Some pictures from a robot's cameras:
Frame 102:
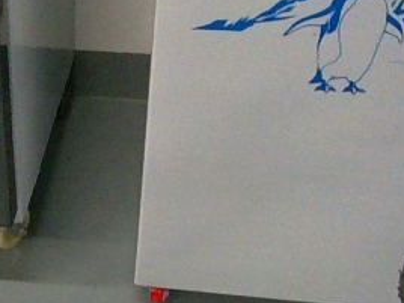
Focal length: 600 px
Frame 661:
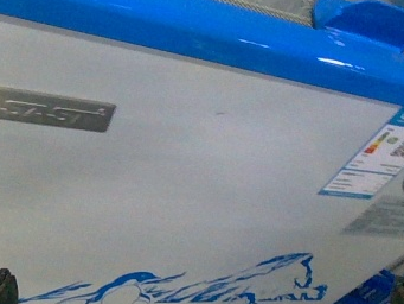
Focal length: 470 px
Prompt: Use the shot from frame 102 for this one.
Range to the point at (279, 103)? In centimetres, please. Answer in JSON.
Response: {"answer_cm": 58}

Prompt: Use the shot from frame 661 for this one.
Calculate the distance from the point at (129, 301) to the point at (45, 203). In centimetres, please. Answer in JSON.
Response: {"answer_cm": 22}

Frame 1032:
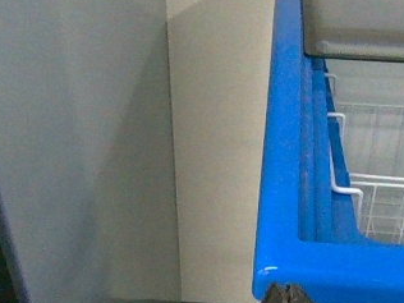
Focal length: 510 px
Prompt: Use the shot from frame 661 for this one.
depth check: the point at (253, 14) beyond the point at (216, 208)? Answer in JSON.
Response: {"answer": false}

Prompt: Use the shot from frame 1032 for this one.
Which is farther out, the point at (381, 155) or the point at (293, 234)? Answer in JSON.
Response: {"answer": "point at (381, 155)"}

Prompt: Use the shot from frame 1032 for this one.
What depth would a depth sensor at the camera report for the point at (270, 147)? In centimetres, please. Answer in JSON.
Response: {"answer_cm": 31}

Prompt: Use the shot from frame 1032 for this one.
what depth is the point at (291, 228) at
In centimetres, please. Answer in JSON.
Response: {"answer_cm": 26}

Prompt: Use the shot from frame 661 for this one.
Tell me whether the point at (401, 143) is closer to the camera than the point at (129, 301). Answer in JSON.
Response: {"answer": true}

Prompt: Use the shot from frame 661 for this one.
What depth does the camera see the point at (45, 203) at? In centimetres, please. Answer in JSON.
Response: {"answer_cm": 33}

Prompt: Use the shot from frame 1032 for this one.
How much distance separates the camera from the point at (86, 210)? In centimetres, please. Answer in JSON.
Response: {"answer_cm": 45}

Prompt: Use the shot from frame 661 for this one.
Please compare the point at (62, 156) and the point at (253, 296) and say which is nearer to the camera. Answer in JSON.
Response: {"answer": "point at (62, 156)"}

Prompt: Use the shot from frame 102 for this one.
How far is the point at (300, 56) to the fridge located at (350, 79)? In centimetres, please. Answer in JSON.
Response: {"answer_cm": 5}

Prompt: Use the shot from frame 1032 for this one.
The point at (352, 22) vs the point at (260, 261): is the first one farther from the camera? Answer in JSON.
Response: {"answer": true}

